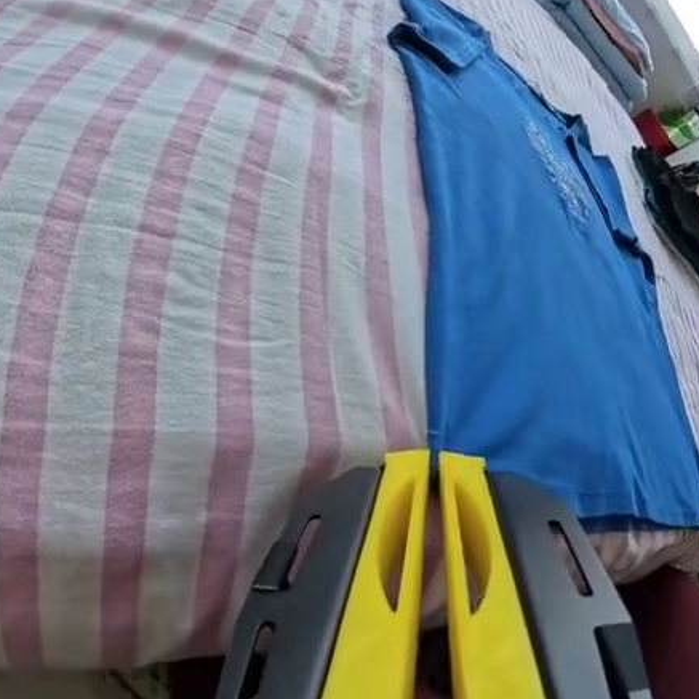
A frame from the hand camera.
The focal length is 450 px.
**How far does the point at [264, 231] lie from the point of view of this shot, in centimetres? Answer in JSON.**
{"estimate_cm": 26.4}

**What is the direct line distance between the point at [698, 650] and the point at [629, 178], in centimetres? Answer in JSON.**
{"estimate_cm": 119.0}

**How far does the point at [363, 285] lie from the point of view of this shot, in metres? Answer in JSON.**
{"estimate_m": 0.293}

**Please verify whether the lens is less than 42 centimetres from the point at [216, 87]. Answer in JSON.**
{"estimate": true}

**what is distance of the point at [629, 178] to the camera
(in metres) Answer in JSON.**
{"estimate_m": 1.100}

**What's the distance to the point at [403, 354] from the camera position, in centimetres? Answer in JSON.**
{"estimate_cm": 29.1}

